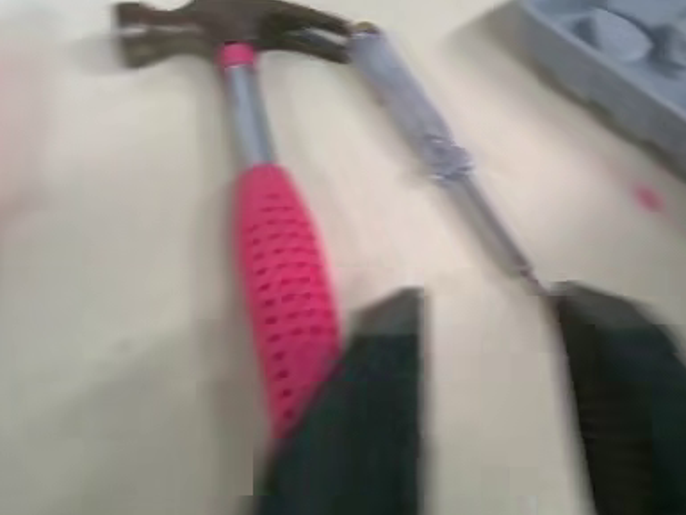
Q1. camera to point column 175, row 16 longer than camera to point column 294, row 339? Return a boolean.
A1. true

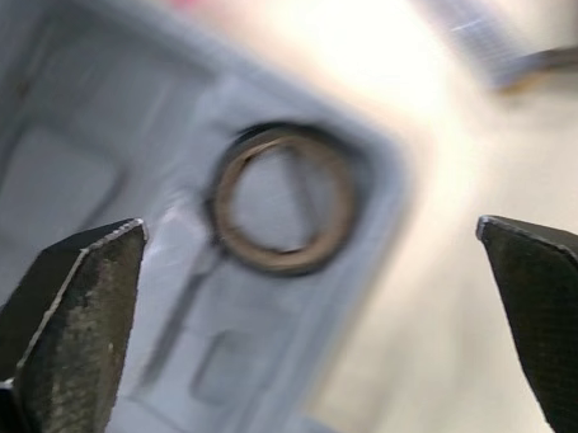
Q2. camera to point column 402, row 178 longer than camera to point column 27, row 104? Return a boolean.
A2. true

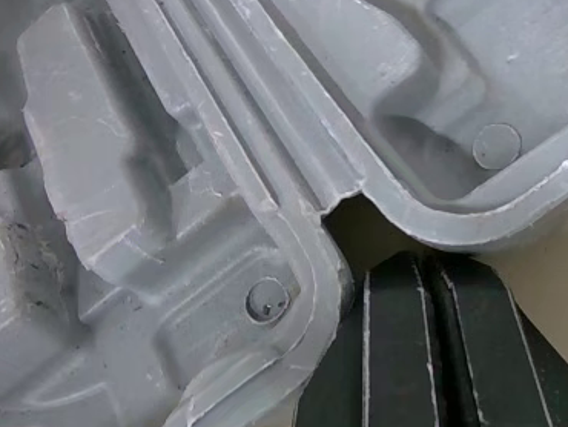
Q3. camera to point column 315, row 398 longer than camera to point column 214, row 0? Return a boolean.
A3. false

